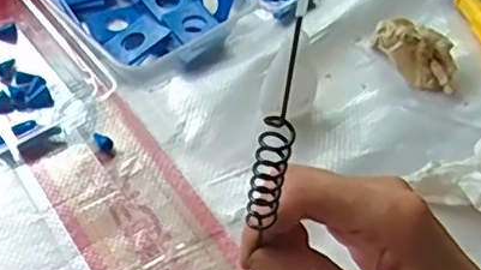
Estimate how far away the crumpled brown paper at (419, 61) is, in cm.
43.6
